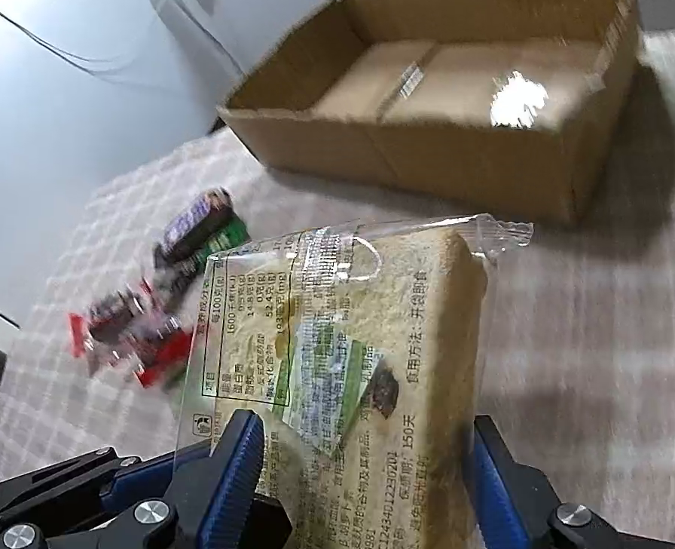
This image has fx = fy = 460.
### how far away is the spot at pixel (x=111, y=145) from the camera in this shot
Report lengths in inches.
25.3 inches

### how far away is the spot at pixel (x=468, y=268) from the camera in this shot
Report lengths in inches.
4.4 inches

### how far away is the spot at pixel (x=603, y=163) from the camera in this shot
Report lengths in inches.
7.7 inches

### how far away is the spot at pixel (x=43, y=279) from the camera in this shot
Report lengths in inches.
20.9 inches

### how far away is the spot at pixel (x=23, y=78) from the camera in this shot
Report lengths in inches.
19.8 inches

